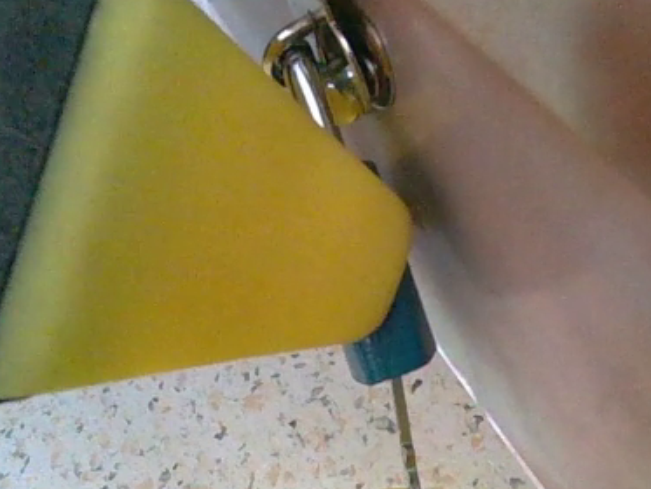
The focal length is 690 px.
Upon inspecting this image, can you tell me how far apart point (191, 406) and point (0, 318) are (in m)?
0.14

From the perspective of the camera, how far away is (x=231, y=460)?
174 millimetres

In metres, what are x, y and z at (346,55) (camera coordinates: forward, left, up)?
(0.087, -0.003, 0.024)

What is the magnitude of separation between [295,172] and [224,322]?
0.02m

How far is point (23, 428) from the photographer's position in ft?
0.67

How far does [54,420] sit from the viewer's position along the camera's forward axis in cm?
20.2

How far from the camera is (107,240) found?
56 millimetres

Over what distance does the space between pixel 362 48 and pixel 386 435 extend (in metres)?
0.10

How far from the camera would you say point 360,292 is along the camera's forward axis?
0.260 feet

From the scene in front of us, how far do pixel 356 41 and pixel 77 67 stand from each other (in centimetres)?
4.3

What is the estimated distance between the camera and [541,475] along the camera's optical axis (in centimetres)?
13.7

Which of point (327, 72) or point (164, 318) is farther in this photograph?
point (327, 72)

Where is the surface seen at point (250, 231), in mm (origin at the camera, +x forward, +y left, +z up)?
(65, 7, 1)

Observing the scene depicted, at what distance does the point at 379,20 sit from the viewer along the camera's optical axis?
0.270ft

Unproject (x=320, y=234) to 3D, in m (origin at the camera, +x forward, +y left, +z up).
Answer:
(0.072, 0.000, 0.001)

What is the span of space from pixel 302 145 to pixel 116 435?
0.486 ft

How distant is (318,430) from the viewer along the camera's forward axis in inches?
6.64

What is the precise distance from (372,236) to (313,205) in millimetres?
11

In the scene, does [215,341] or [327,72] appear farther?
[327,72]

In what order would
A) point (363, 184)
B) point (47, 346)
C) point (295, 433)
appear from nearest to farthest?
point (47, 346) → point (363, 184) → point (295, 433)

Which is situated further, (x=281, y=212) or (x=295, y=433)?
(x=295, y=433)

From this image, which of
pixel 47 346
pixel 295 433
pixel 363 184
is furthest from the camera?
pixel 295 433

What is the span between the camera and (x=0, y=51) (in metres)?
0.05
